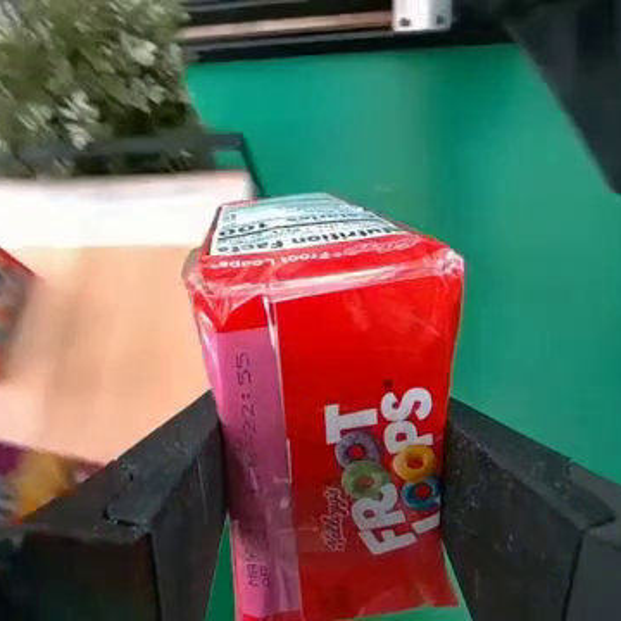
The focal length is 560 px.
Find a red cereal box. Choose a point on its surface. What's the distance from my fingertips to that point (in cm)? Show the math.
Where the fingertips would meet: pixel (327, 413), depth ~ 11.0 cm
Red cereal box: pixel (326, 290), depth ~ 7.9 cm
Forward = object depth - fingertip depth = 7.9 - 11.0 = -3.1 cm
Right of the fingertips ~ -0.3 cm
Down from the fingertips ~ -2.3 cm
Distance = sqrt(forward**2 + right**2 + down**2) = sqrt((-3.1)**2 + (-0.3)**2 + (-2.3)**2) = 3.9 cm
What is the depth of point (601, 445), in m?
0.381
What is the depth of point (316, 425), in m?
0.085
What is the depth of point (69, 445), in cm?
29.9
